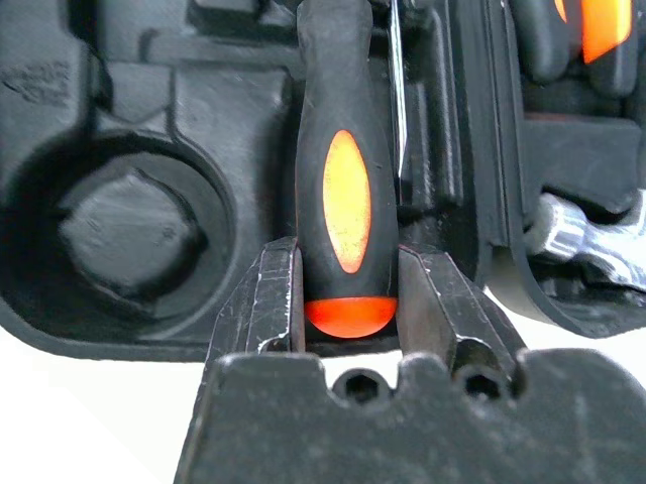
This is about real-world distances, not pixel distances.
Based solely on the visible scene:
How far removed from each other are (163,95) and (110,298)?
0.059m

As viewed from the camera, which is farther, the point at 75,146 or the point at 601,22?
the point at 601,22

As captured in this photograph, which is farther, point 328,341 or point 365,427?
point 328,341

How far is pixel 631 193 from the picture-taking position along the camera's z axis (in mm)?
138

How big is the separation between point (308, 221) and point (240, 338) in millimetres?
41

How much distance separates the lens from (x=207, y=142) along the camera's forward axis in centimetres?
11.4

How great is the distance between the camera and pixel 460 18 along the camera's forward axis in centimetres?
12.8

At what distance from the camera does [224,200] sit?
0.371 feet

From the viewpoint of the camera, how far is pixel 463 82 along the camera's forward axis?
12.6 cm

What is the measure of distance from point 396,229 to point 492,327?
0.041 meters

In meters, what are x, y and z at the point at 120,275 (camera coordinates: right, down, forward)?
(-0.053, 0.010, 0.107)

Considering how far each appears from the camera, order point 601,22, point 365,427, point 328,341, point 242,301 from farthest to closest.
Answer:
point 601,22
point 328,341
point 242,301
point 365,427

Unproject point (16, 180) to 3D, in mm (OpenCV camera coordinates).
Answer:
(-77, -15, 102)

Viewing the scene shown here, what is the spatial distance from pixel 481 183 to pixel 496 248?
21mm

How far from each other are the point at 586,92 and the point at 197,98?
0.467 feet

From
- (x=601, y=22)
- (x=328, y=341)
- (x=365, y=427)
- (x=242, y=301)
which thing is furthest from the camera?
(x=601, y=22)

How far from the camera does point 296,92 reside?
0.124 m

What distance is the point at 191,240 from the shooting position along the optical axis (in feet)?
0.367

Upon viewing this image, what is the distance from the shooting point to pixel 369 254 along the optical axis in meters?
0.093

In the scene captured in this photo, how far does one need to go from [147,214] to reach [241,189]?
2.7 centimetres

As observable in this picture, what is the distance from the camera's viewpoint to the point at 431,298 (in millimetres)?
74

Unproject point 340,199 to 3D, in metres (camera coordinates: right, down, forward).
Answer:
(0.005, -0.010, 0.095)

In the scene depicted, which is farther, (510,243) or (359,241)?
(510,243)
